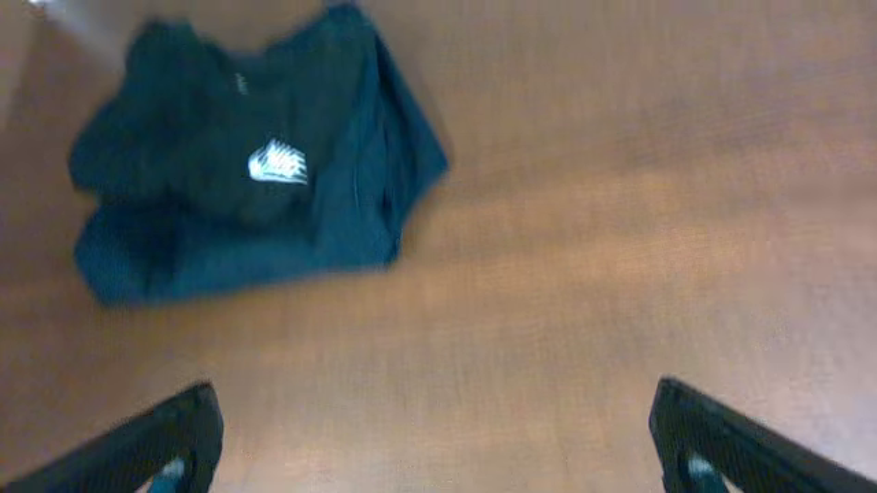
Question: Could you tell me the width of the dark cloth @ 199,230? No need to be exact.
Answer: About 25 cm, judging by the image.

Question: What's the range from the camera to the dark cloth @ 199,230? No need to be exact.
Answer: Its depth is about 33 cm.

